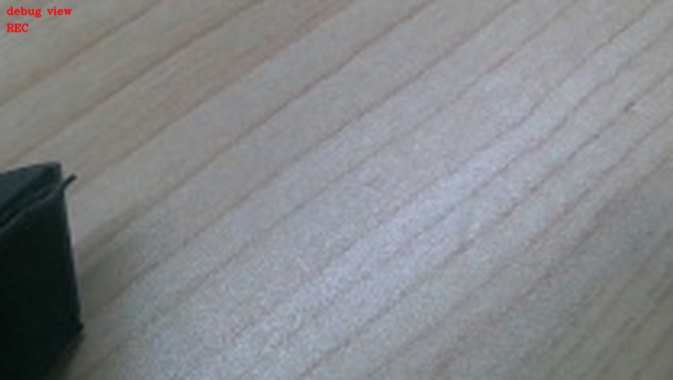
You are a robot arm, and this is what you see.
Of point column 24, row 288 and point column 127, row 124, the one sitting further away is point column 127, row 124.
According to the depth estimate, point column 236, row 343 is 3.8 inches from the camera.
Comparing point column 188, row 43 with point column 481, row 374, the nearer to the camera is point column 481, row 374.
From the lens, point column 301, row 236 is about 4.1 inches away.
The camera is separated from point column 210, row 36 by 4.6 inches.
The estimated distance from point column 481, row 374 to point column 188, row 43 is 2.7 inches.
